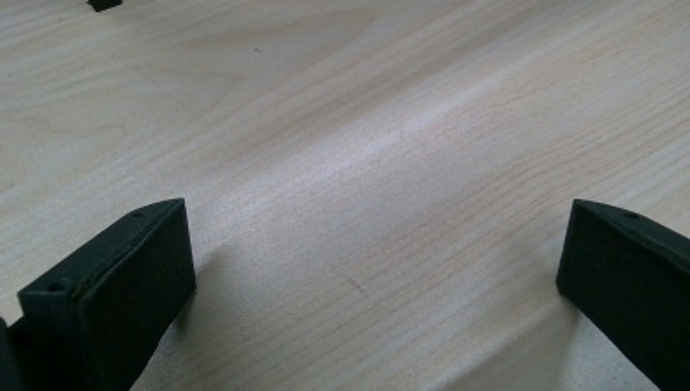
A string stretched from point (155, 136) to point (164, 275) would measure 9.1 cm.
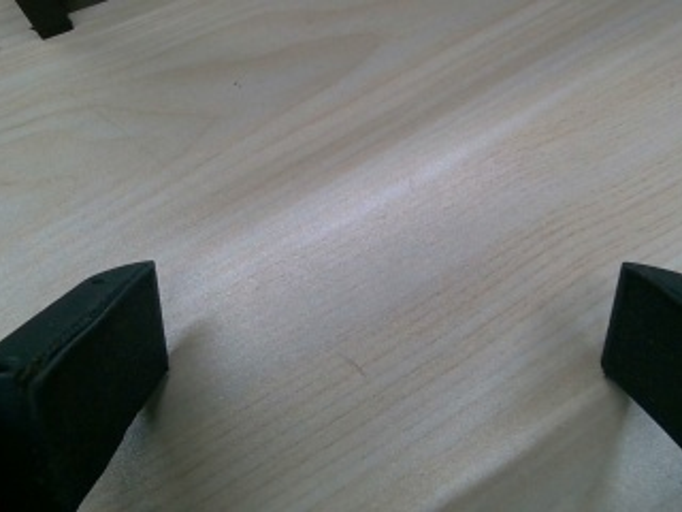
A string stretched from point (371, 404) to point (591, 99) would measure 14.2 cm.
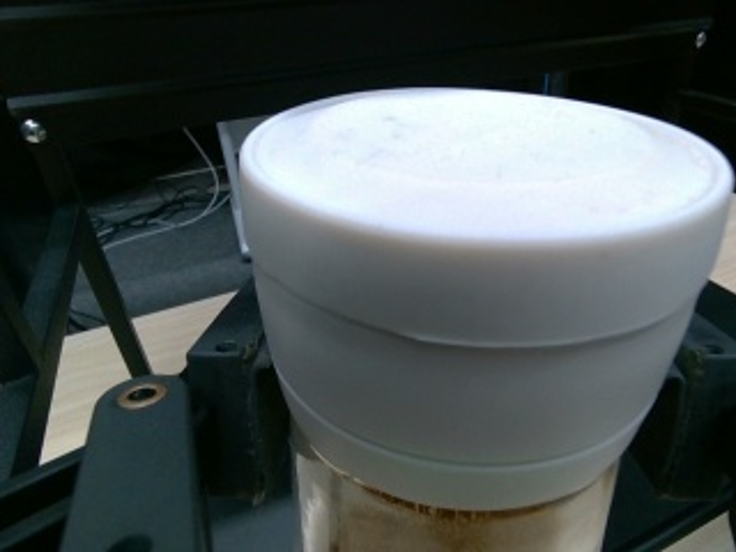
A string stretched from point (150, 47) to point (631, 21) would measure 26.6 cm.
